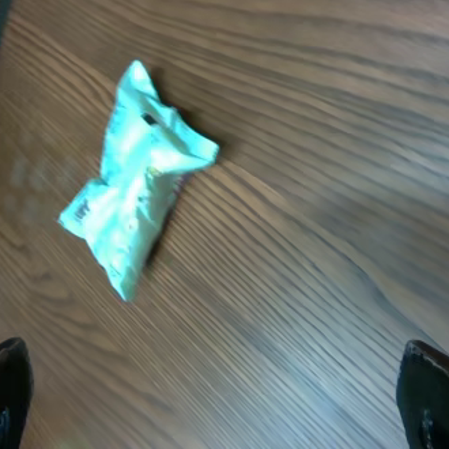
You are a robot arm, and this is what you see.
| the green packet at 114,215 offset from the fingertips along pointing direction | 16cm |
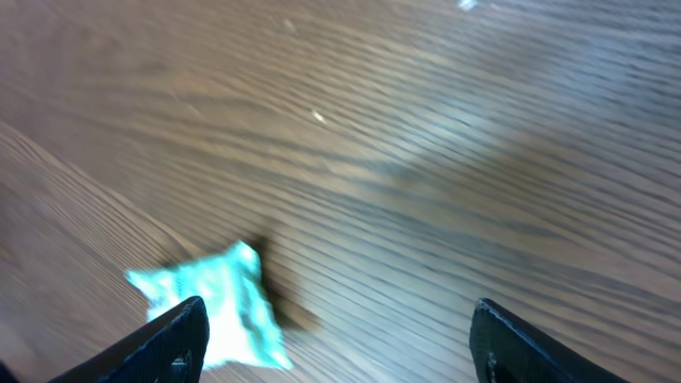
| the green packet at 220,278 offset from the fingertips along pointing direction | 12cm |
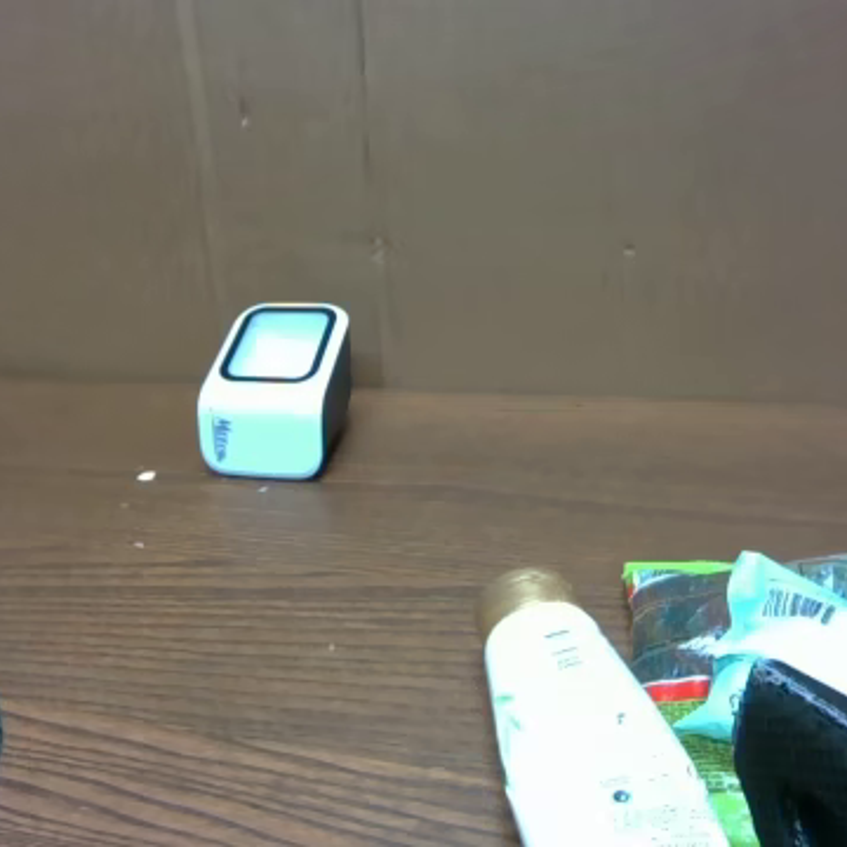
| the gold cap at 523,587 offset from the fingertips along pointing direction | 20cm |
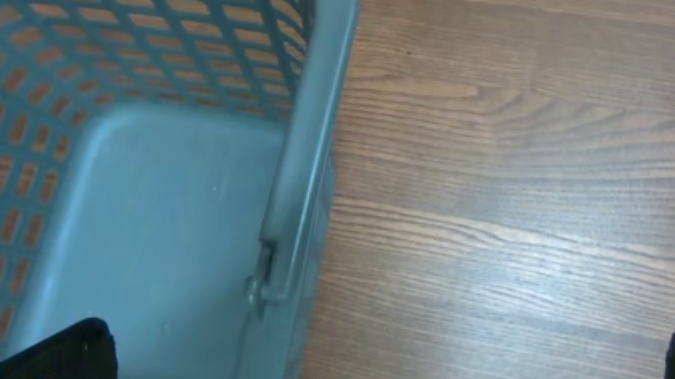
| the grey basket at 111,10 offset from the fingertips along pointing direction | 25cm |
